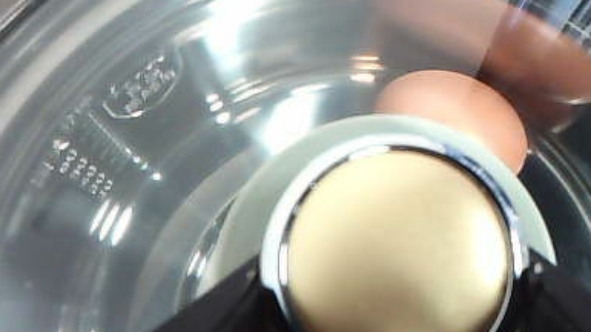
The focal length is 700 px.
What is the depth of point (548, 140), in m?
0.24
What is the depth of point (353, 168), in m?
0.11
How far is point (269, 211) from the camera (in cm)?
13.5
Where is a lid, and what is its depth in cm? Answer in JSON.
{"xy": [71, 180], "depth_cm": 20.2}
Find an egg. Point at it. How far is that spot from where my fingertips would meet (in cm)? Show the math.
Where the fingertips would meet: at (394, 272), depth ≈ 13.3 cm
Egg: at (450, 99), depth ≈ 23.9 cm
Ahead = object depth − fingertip depth = 23.9 − 13.3 = 10.6 cm
Right of the fingertips ≈ 1.9 cm
Down from the fingertips ≈ -3.8 cm
Distance = √(ahead² + right² + down²) = √(10.6² + 1.9² + (-3.8)²) = 11.4 cm
